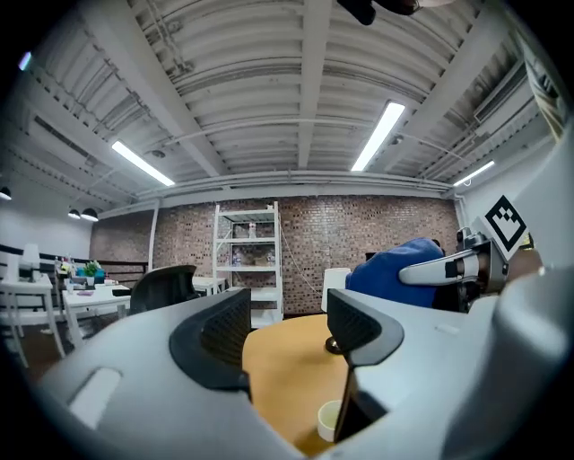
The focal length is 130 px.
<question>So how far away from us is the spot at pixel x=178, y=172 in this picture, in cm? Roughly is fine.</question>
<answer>229 cm</answer>
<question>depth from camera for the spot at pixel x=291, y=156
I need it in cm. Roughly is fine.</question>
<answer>231 cm</answer>
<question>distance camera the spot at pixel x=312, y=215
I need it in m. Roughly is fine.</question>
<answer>2.59 m</answer>
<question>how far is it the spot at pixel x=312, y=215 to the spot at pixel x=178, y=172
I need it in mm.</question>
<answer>2986 mm</answer>
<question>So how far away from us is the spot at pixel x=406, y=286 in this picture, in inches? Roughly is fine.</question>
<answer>5 in</answer>
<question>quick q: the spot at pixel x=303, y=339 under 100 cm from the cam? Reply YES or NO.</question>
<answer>YES</answer>
